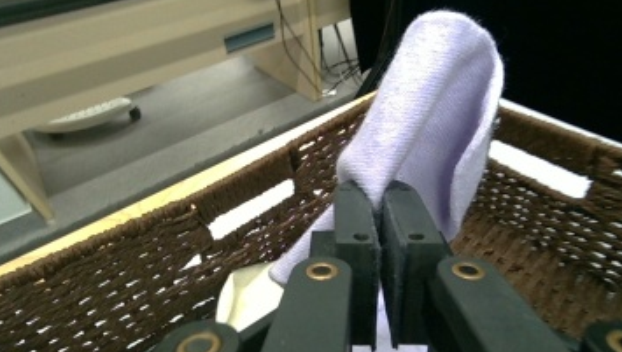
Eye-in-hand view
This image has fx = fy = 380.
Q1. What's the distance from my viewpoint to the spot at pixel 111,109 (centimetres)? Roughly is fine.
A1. 175 cm.

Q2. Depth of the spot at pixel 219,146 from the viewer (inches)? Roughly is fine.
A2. 65 in.

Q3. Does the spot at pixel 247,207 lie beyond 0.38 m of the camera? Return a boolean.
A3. False

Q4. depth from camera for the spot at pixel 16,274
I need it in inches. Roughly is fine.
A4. 9 in.

